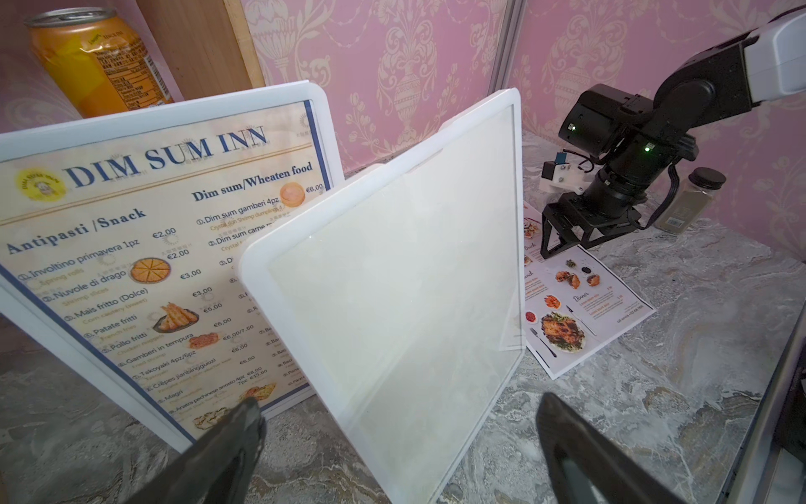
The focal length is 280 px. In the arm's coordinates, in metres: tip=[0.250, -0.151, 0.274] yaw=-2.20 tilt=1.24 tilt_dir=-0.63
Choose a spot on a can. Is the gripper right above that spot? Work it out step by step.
Can: at (90, 51)
Spot straight below the gripper: (399, 483)
Gap right in the image ~ -0.219 m
Gap up in the image ~ 0.202 m
Image right, in the arm's axes = (cos(yaw), sin(yaw)) = (cos(-2.20), sin(-2.20)) = (-0.589, -0.808)
Image up, in the arm's axes = (-sin(yaw), cos(yaw)) = (0.808, -0.589)
Move = gap right * image right + gap up * image up = -0.219 * (-0.589, -0.808) + 0.202 * (0.808, -0.589) = (0.292, 0.058) m
New position = tip + move = (0.250, -0.151) + (0.292, 0.058) = (0.542, -0.093) m
Length of the move = sqrt(0.292**2 + 0.058**2) = 0.298 m
Lined up (within 0.02 m)? 0.298 >= 0.02, so no
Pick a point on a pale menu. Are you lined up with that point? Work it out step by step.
Pale menu: at (130, 217)
Spot straight below the gripper: (399, 483)
Gap right in the image ~ -0.176 m
Gap up in the image ~ 0.112 m
Image right, in the arm's axes = (cos(yaw), sin(yaw)) = (cos(-2.20), sin(-2.20)) = (-0.589, -0.808)
Image up, in the arm's axes = (-sin(yaw), cos(yaw)) = (0.808, -0.589)
Move = gap right * image right + gap up * image up = -0.176 * (-0.589, -0.808) + 0.112 * (0.808, -0.589) = (0.194, 0.076) m
New position = tip + move = (0.250, -0.151) + (0.194, 0.076) = (0.444, -0.075) m
Length of the move = sqrt(0.194**2 + 0.076**2) = 0.208 m
Lined up (within 0.02 m)? 0.208 >= 0.02, so no
